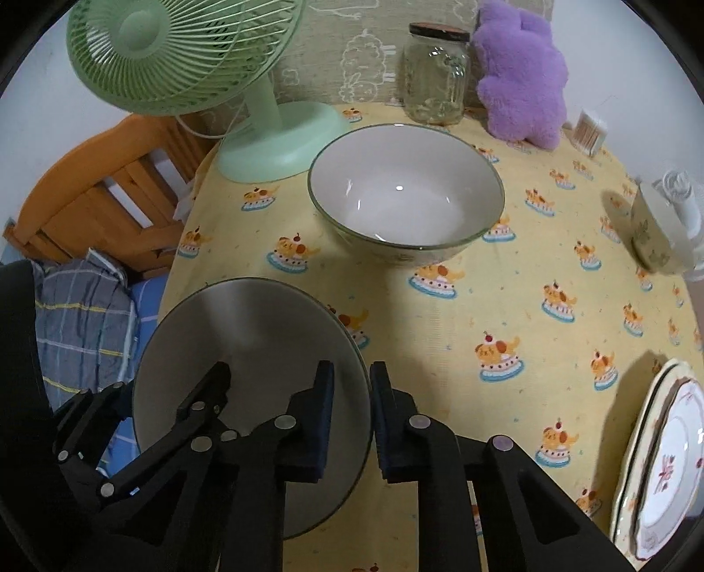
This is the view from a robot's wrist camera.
Estimate the camera's range to the point at (197, 232). (Unit: mm) Approximately 238 millimeters
Please report the distance between the lens and the point at (513, 188). (Unit: mm) Approximately 232 millimeters
distance from the point at (470, 265) to the point at (502, 385) in mm? Approximately 96 millimeters
What's the range from the camera to the point at (448, 253) in mm? Approximately 141 millimeters
